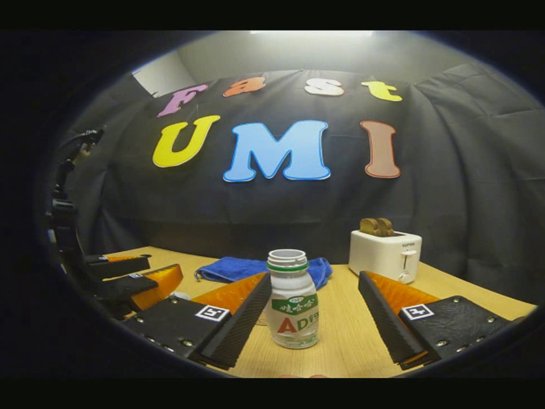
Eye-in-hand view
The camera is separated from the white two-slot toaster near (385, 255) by 29.7cm.
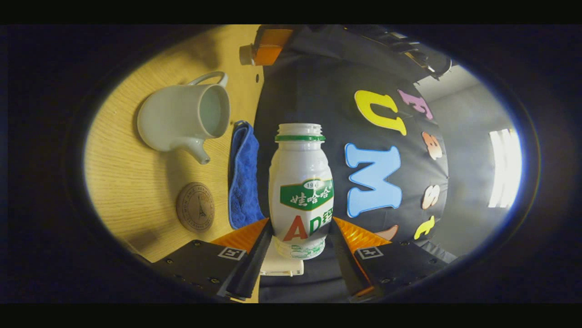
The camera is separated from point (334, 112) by 51.5cm.
